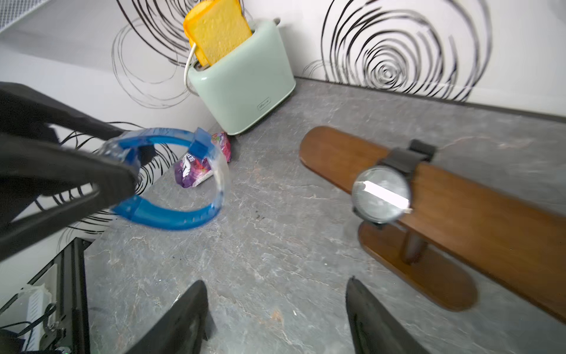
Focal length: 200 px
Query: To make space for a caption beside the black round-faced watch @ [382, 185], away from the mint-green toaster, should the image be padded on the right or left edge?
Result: right
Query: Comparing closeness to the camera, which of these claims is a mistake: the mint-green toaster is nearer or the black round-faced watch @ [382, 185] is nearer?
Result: the mint-green toaster is nearer
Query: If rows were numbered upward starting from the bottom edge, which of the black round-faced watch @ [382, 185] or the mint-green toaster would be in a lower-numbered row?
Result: the black round-faced watch
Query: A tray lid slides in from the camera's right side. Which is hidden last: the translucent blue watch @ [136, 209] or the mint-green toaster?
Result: the translucent blue watch
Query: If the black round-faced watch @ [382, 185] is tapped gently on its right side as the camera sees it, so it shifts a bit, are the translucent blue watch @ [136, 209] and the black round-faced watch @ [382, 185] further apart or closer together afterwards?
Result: closer together
